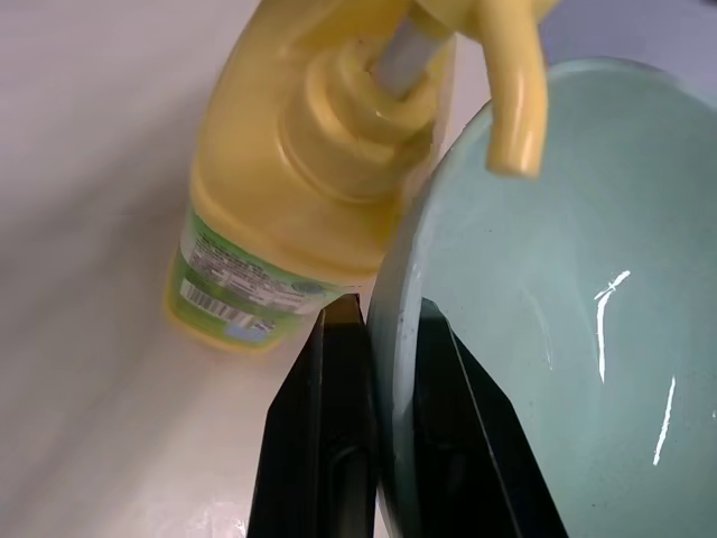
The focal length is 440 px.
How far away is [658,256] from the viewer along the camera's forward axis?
143mm

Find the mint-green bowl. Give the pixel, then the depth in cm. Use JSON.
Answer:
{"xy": [560, 303], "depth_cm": 13.9}

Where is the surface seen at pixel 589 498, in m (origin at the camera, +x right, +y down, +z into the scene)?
(0.074, 0.072, 0.136)

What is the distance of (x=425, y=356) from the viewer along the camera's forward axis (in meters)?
0.07

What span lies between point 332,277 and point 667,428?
0.412 feet

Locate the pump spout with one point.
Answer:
(512, 107)

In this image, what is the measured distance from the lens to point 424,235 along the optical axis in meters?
0.07

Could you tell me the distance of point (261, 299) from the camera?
0.15 metres

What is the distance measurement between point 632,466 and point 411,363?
12.6 cm

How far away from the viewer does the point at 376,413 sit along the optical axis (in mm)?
68

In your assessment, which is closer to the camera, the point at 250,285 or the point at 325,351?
the point at 325,351

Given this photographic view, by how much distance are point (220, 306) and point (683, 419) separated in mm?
165

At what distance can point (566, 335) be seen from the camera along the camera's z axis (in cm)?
14.1

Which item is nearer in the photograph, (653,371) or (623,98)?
(623,98)

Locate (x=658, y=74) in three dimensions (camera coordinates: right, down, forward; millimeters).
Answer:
(71, -45, 102)

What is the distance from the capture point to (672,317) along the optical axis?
0.15 metres

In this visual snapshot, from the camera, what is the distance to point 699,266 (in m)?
0.14

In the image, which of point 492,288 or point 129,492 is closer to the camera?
point 492,288
